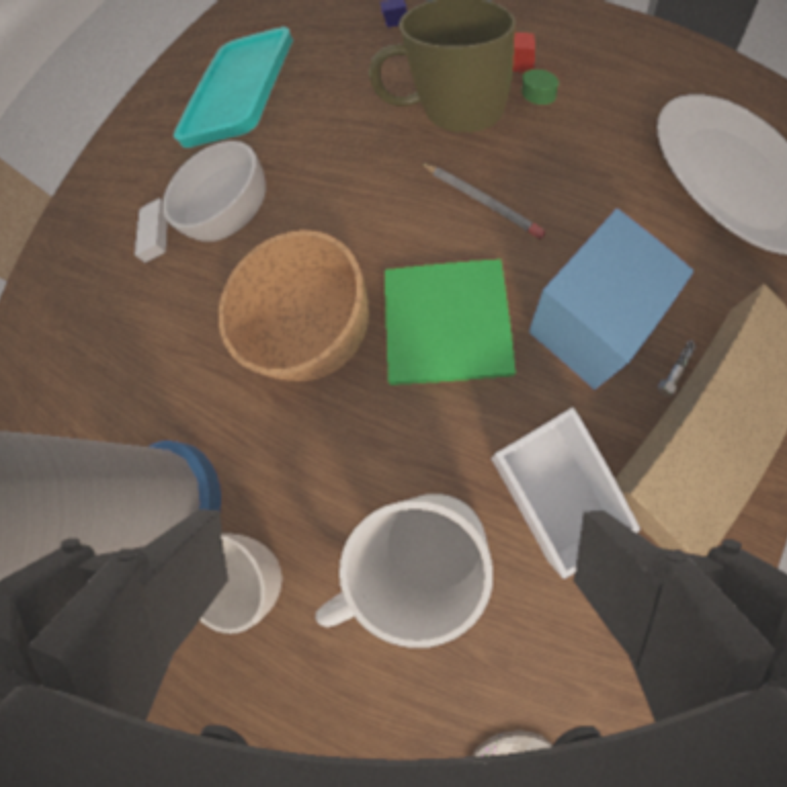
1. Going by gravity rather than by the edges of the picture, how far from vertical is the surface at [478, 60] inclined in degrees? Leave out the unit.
1
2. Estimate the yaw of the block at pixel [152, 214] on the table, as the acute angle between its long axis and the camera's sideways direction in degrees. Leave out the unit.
77
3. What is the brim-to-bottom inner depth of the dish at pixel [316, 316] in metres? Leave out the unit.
0.041
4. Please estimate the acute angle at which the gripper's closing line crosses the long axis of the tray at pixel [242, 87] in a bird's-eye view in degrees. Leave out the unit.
85
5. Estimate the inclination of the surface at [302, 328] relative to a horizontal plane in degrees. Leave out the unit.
0
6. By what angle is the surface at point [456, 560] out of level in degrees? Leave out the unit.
0
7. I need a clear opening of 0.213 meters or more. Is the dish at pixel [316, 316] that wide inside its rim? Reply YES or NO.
NO
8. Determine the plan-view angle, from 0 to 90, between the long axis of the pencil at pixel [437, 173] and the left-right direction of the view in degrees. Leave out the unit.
41
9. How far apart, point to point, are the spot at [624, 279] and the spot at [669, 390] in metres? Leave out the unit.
0.095
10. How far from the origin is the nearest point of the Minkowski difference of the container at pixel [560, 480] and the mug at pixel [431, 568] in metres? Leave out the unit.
0.028
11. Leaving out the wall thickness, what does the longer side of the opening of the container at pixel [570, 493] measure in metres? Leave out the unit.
0.077
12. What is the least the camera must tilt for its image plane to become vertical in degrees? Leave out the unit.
74
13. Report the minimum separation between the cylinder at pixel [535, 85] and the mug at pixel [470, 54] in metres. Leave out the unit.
0.020
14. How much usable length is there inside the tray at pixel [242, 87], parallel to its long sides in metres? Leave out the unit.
0.193
